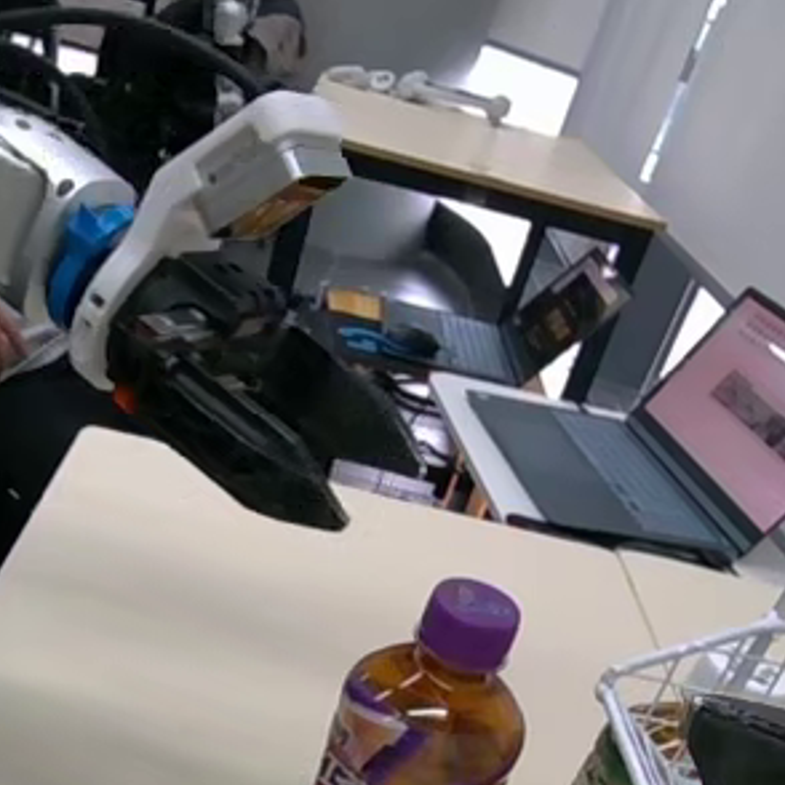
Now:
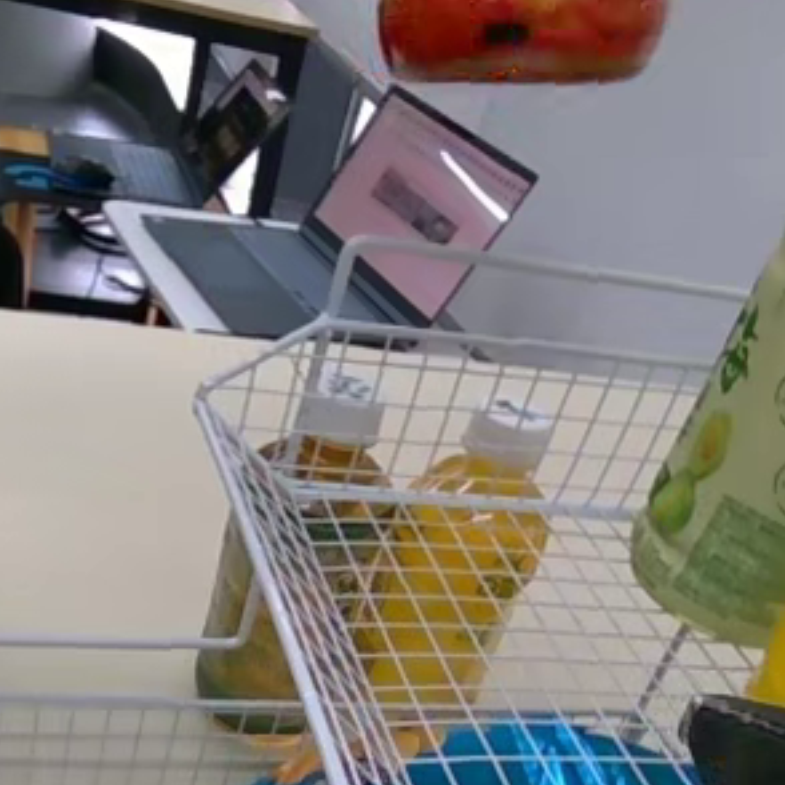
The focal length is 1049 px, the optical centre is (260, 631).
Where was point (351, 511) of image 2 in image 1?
out of view
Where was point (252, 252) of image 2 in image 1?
[575, 439]
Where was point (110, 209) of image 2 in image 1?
[436, 380]
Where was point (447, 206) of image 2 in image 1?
out of view
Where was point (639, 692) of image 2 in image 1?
out of view
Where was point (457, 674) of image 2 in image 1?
out of view
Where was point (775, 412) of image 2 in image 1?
out of view
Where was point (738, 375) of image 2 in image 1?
out of view
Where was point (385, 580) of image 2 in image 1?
out of view
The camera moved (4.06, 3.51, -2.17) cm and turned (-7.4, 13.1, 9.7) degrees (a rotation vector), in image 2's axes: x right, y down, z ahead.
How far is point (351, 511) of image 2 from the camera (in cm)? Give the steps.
In image 1: out of view, so can't triangulate
Depth by eye ~ 37.2 cm
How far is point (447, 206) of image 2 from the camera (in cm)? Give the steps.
In image 1: out of view, so can't triangulate
Depth by eye ~ 114.9 cm
